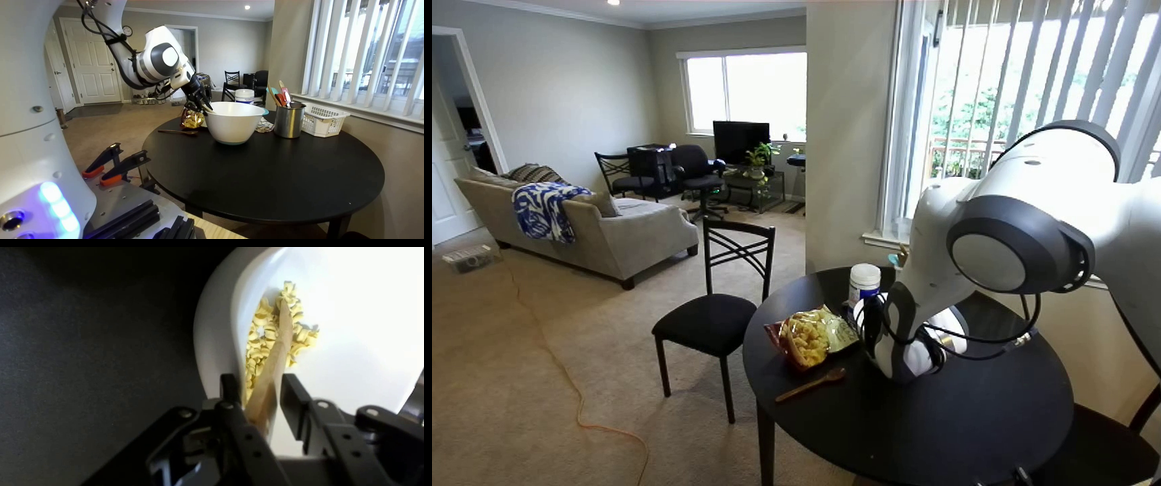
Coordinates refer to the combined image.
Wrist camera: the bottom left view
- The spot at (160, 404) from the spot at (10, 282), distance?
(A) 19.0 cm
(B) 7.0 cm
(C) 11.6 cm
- (A)
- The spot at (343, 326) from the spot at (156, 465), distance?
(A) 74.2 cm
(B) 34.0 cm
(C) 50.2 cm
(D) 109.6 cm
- (B)
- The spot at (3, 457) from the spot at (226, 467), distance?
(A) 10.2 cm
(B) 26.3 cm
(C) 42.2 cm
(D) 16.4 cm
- (B)
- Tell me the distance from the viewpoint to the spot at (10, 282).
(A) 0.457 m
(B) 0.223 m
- (B)
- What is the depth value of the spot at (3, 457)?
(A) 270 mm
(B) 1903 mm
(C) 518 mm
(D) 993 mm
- (A)
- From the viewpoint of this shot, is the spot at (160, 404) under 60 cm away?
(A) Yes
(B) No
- (A)
